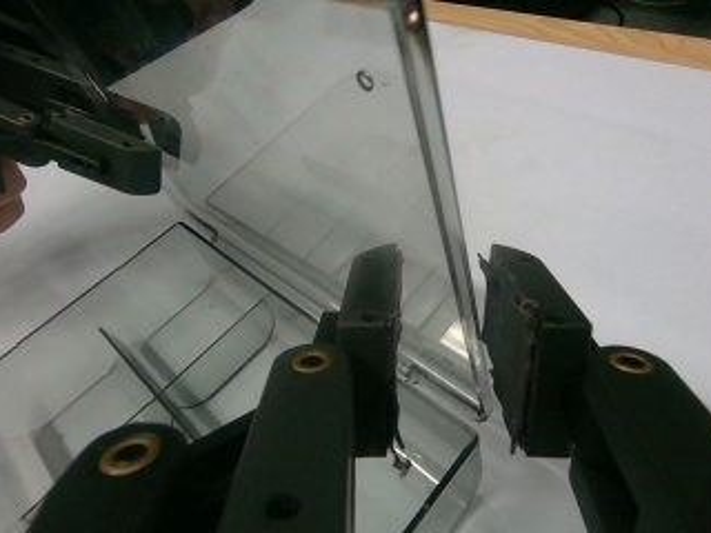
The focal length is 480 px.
Depth estimate for point (496,236), please. Report lengths in cm. Number only.
24.8
Work out how far point (49,247) is from the camera's viewpoint. Report lengths in cm. Number only.
34.4
I'd like the distance from the camera to point (701,103). Report lengths in cm. Number only.
27.5
What is the Euclidean distance between point (552,189) and point (49,247) (cm)? Number only.
32.8
In terms of distance from the camera, by what margin does point (494,234) exceed point (569,511) (cm)? Number only.
9.1
Give me the range from the camera to point (552,189). Report lengths in cm. Number only.
25.9
Along the viewing direction, how far away is point (649,105) (cm)? Number only.
28.5
